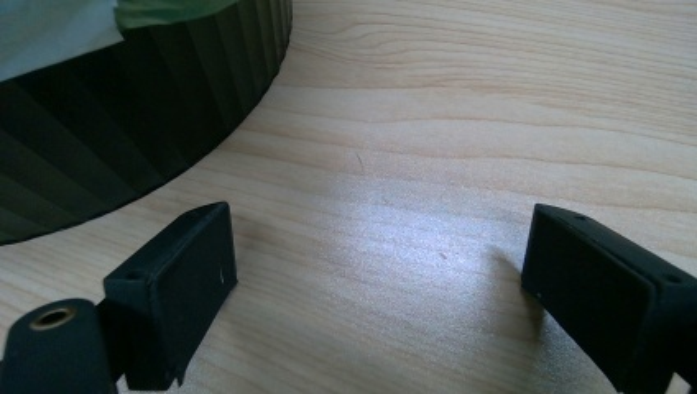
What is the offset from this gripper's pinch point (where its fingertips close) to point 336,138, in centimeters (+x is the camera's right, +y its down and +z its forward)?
(-1.3, -2.7, 1.2)

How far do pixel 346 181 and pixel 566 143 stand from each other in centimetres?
7.8

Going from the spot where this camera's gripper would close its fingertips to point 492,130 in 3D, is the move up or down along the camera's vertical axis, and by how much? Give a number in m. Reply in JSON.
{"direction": "up", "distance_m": 0.030}

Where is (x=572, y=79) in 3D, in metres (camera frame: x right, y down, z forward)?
(0.088, -0.046, 0.139)

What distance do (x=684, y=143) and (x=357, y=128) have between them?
0.114 m

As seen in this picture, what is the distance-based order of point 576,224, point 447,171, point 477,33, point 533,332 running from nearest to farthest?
point 576,224 → point 533,332 → point 447,171 → point 477,33

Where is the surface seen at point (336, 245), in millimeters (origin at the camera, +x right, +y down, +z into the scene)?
(-3, 14, 105)

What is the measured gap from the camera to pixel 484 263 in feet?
0.338

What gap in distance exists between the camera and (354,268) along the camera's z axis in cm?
10.2

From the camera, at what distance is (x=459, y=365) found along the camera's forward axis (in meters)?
0.090

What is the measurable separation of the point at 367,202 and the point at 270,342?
49 millimetres

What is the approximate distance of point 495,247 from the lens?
4.15 inches

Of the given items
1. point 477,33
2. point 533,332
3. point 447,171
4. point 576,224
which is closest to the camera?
point 576,224

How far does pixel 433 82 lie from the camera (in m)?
0.137

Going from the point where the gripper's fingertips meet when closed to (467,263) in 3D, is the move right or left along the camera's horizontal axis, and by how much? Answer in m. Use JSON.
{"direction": "right", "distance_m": 0.026}

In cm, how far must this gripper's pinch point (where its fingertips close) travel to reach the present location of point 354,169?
1.8

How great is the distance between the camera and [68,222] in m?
0.107

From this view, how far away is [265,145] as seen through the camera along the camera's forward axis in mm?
123

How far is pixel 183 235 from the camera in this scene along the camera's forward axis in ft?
0.225

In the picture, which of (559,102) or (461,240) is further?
(559,102)

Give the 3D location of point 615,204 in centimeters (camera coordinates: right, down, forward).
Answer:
(8.5, 0.2, 11.3)

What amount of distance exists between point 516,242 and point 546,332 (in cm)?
2.6

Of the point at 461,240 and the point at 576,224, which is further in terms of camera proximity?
the point at 461,240

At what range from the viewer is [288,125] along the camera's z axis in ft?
0.416

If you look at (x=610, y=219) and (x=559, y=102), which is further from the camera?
(x=559, y=102)

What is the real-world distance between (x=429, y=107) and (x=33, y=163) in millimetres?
118

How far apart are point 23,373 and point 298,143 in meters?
0.091
